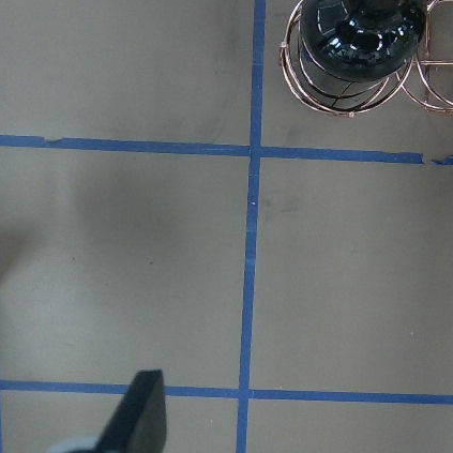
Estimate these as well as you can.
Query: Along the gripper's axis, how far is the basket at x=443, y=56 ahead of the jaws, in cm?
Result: around 29 cm
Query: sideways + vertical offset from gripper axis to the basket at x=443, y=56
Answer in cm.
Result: right 14 cm and up 16 cm
